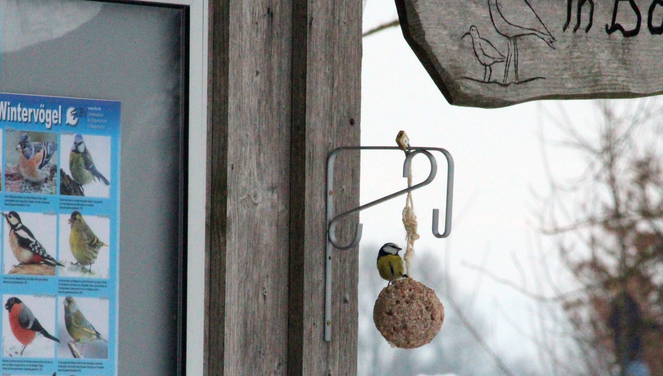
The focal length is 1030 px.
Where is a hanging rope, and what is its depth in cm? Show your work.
Position in the image: (410, 225)
Edges: (410, 166), (410, 275)
Span in the image = 275 - 166 = 109 px
True span ≈ 21.5 cm
Distance from the camera = focal length * true span / span in the image = 1030 * 21.5 / 109 = 203.2 cm
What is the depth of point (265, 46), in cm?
200.0
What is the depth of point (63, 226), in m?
1.855
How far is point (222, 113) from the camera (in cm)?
195.5
